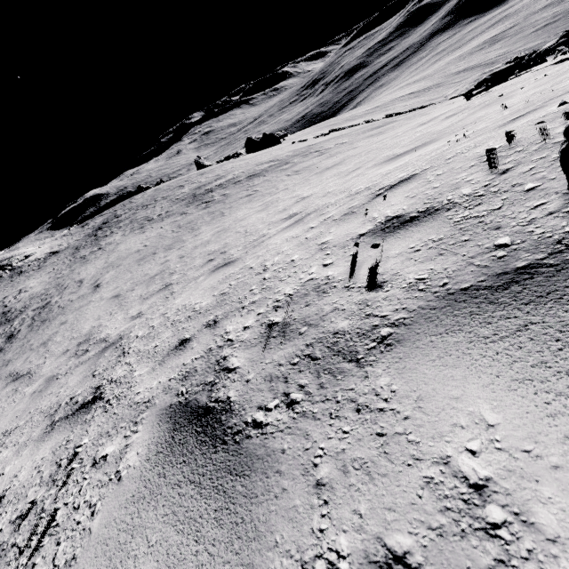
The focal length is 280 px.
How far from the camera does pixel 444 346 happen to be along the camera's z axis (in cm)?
110

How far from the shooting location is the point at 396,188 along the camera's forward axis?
288 cm

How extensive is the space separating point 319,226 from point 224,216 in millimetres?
9707

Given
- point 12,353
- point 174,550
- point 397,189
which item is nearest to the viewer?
point 174,550

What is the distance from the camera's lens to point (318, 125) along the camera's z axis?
5656cm

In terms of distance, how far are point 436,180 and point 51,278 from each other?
31.1 metres

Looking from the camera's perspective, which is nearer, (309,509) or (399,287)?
(309,509)

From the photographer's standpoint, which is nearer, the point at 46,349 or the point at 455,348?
the point at 455,348

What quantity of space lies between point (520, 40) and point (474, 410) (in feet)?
236

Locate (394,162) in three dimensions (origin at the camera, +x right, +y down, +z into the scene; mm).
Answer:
(1993, -2219, 5164)

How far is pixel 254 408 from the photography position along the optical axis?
147cm

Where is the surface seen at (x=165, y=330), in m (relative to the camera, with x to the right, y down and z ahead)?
(-1.56, 0.60, 3.74)

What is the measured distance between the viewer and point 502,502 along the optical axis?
68 centimetres

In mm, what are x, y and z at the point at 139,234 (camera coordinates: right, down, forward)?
(-10570, -3653, 20688)

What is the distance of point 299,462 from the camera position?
1.07m

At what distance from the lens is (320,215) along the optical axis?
417cm

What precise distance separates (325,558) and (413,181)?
9.26ft

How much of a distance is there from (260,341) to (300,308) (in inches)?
14.1

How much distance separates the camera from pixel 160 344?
132 inches

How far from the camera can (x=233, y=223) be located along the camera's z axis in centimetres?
949

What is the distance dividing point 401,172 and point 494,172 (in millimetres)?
1716

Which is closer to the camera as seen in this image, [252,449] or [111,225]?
[252,449]

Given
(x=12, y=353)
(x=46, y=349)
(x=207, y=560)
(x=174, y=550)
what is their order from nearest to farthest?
(x=207, y=560) < (x=174, y=550) < (x=46, y=349) < (x=12, y=353)
